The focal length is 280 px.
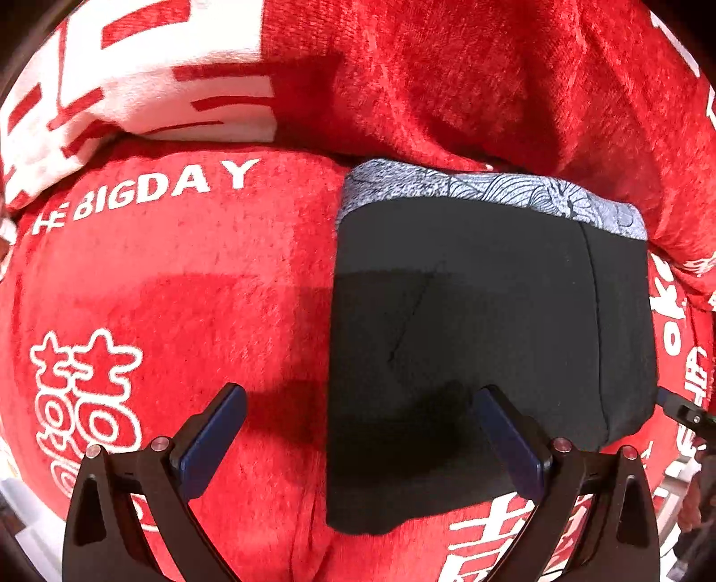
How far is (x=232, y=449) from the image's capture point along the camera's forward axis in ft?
0.505

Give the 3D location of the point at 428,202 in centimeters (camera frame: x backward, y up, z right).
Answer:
(-13.2, 5.2, 3.5)

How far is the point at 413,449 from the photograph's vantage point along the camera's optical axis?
114 millimetres

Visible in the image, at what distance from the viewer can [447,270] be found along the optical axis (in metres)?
0.128

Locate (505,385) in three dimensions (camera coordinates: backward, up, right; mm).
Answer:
(-119, -40, 71)

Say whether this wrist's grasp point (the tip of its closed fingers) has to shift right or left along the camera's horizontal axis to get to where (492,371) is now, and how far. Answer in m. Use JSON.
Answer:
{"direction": "right", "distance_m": 0.064}

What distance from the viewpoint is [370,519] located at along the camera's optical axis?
0.375 feet

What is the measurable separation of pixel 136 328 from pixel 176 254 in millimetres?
61

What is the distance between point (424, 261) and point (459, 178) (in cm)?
5.4

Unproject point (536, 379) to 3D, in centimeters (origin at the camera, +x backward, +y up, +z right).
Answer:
(-12.0, -4.0, 9.2)

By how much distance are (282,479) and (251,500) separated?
0.104ft

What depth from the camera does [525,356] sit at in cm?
12.2

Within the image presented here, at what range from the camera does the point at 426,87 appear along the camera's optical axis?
0.136 metres

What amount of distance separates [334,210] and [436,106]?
0.368 feet

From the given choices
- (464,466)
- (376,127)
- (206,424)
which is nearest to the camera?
(206,424)

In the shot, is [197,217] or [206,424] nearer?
[206,424]

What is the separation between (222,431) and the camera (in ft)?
0.279

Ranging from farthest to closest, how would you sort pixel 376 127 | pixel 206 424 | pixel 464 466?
pixel 376 127 > pixel 464 466 > pixel 206 424

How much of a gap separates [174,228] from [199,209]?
0.077 ft

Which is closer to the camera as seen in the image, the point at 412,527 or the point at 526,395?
the point at 526,395

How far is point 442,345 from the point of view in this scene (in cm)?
12.2

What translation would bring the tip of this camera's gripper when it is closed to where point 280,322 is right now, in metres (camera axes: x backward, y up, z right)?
(-0.049, 0.023, -0.054)

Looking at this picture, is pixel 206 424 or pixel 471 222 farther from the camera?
pixel 471 222

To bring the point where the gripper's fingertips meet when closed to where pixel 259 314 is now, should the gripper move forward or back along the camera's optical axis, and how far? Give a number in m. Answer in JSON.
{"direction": "forward", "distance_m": 0.046}

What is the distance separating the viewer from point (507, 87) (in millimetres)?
118

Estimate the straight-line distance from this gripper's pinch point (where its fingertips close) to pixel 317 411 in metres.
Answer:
0.066

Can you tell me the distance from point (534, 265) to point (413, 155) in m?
0.118
